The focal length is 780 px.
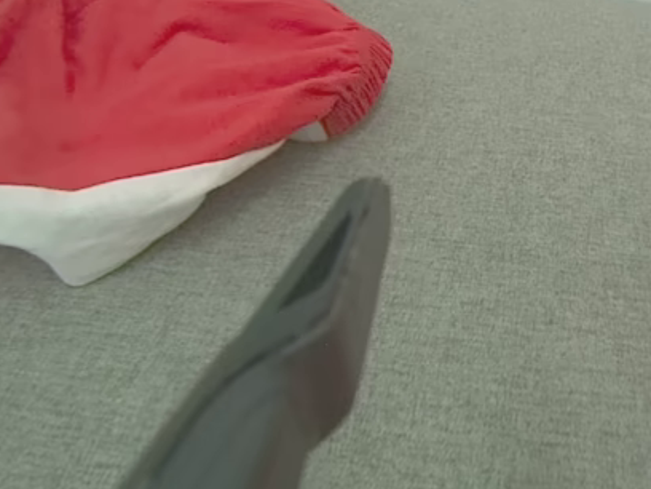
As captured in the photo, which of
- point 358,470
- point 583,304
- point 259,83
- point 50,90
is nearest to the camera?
point 358,470

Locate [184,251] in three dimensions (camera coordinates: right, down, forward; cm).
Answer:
(-4.0, 0.2, 24.8)

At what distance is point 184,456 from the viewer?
74mm

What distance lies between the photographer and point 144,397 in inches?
8.44

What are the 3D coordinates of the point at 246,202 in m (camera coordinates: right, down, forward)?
(-0.024, -0.014, 0.263)

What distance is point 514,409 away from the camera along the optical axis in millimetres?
198

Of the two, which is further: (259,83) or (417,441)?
(259,83)

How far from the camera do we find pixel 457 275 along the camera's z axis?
0.757 feet

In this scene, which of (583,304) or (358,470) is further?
(583,304)

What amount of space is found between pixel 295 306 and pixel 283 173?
18.6 centimetres

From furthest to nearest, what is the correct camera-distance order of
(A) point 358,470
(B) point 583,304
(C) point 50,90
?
(C) point 50,90 > (B) point 583,304 > (A) point 358,470

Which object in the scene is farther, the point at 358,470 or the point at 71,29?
the point at 71,29

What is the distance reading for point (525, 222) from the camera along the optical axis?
0.245 m

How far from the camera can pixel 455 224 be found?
247 mm

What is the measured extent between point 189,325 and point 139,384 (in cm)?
2.0

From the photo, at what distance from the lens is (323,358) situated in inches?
3.39

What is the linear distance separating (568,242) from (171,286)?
0.391 ft

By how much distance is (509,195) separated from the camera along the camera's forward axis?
0.256 m

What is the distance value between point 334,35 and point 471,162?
0.223 feet

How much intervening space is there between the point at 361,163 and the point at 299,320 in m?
0.190

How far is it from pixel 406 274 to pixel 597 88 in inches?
5.41

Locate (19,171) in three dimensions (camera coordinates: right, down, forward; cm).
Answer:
(-7.9, -2.0, 23.1)

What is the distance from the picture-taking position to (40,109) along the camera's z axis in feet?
0.897
